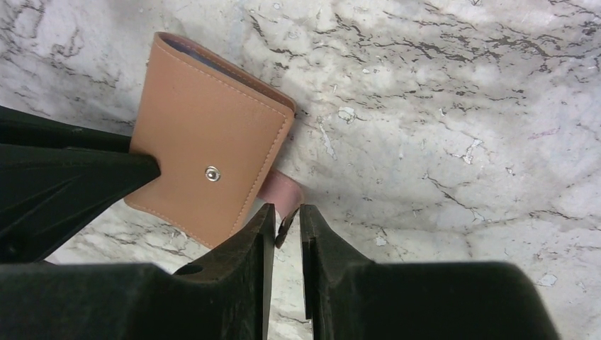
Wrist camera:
Question: Are you pointing at the wallet at <215, 117> closely enough that the miss is under 0.021 meters?
Options: Yes | No
Answer: No

Question: Along the gripper's pointing direction, how far is the fingertip plane from the wallet at <215, 117>?
Options: 0.017 meters | 0.032 meters
Answer: 0.032 meters

